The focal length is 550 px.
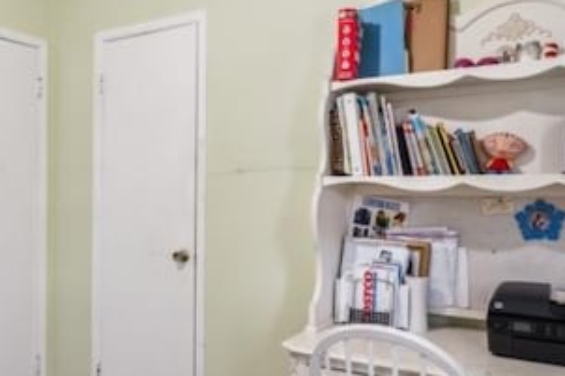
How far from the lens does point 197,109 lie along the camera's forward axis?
2.51 metres

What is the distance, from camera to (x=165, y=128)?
2.58 meters

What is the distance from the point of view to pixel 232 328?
7.99 ft

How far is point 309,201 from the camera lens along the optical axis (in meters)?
2.27

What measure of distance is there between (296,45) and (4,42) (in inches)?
59.5

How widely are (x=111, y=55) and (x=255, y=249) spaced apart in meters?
1.26

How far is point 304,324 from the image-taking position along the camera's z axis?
90.0 inches

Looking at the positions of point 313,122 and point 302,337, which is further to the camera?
point 313,122

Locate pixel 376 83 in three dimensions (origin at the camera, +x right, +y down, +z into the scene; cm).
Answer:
(31, -36, 191)

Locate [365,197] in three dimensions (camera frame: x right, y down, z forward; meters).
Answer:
(0.30, 0.04, 2.17)

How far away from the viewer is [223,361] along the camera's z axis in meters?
2.46

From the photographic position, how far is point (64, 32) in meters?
2.88

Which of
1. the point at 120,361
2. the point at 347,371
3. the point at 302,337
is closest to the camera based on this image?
the point at 347,371

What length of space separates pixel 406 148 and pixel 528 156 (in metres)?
0.39

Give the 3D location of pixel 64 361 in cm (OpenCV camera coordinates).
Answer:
(-120, 95, 287)

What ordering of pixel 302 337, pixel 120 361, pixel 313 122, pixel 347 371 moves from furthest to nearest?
pixel 120 361 > pixel 313 122 > pixel 302 337 > pixel 347 371

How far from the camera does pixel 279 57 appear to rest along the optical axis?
234 centimetres

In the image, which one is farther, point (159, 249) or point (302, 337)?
point (159, 249)

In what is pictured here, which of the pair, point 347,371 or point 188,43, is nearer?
point 347,371

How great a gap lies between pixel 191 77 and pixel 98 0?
76cm

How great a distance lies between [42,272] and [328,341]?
1.98 meters

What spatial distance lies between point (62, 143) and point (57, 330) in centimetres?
104

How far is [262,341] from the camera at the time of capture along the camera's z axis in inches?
93.4
